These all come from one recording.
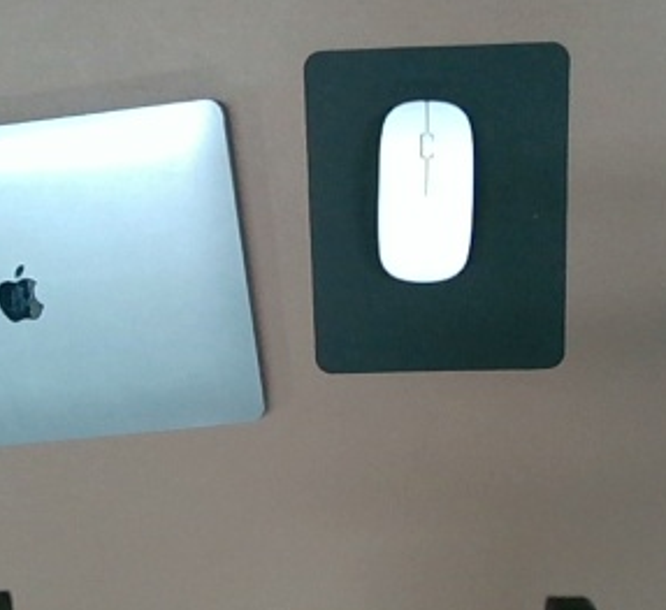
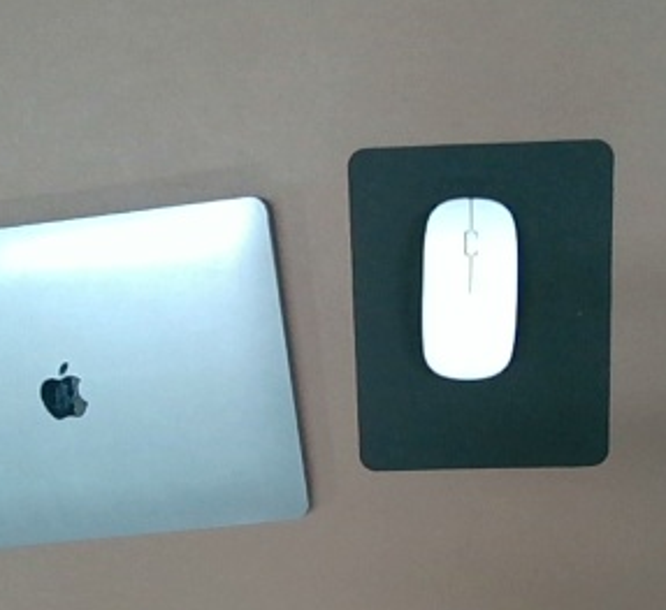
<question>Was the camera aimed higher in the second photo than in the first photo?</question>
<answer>yes</answer>
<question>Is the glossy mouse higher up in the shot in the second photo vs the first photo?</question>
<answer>no</answer>
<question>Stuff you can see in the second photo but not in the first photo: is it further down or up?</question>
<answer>up</answer>
